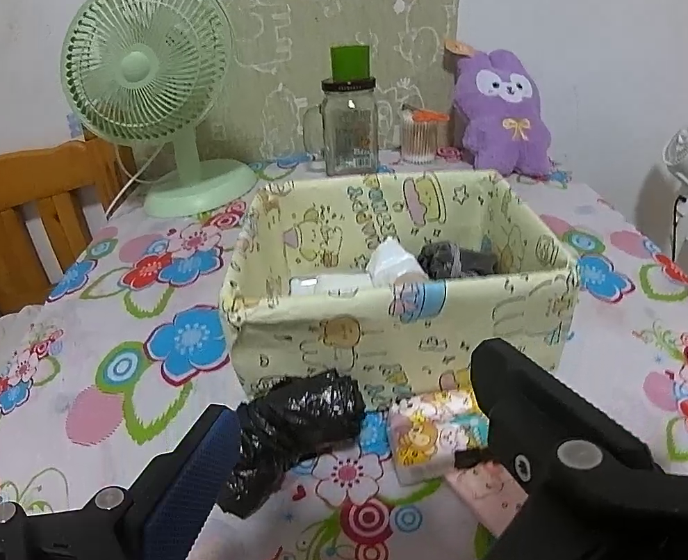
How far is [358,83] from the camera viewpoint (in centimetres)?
50.8

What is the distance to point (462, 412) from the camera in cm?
22.7

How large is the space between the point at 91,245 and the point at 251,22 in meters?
0.40

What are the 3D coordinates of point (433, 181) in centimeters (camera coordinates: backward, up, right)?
(-32.9, 7.8, 7.0)

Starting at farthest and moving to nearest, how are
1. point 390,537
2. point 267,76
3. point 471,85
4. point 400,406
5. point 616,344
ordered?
1. point 267,76
2. point 471,85
3. point 616,344
4. point 400,406
5. point 390,537

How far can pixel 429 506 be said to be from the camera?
0.678 ft

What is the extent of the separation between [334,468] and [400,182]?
0.22 m

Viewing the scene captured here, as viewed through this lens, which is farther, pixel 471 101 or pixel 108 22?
pixel 471 101

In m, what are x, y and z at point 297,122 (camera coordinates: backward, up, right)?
(-0.669, 0.257, -0.081)

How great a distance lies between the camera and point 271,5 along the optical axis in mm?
558

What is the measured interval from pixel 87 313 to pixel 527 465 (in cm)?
43.5

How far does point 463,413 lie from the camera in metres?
0.22

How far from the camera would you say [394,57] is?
61.4 cm

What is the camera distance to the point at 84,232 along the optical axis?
0.72 metres

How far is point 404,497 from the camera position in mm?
213

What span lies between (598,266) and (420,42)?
1.487 feet

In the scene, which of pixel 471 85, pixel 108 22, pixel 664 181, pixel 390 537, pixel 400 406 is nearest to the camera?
pixel 390 537

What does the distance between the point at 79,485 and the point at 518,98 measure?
2.207 feet

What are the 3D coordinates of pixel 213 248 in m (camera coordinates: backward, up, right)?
(-0.463, 0.035, -0.146)

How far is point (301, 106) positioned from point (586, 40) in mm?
518

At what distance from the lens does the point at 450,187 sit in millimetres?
331

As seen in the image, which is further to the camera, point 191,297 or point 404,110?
point 404,110

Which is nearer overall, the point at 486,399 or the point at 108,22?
the point at 486,399
